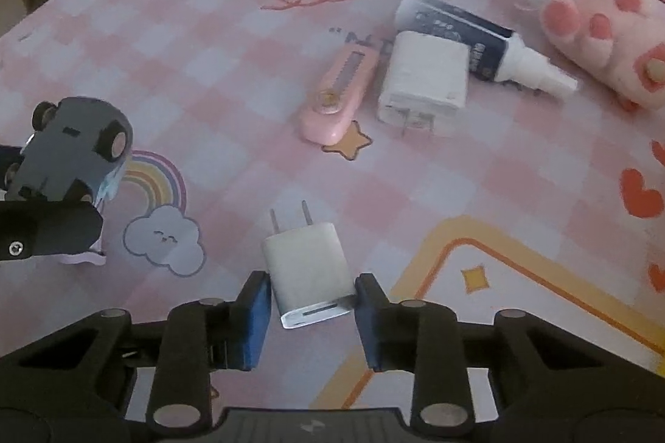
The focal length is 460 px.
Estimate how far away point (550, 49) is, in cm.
27.5
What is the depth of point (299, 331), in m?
0.18
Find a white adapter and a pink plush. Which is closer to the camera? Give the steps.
White adapter: at (313, 282), depth ≈ 13.6 cm
Pink plush: at (606, 22), depth ≈ 21.6 cm
Compare the depths: 13.6 < 21.6
Answer: white adapter
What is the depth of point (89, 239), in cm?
14.7
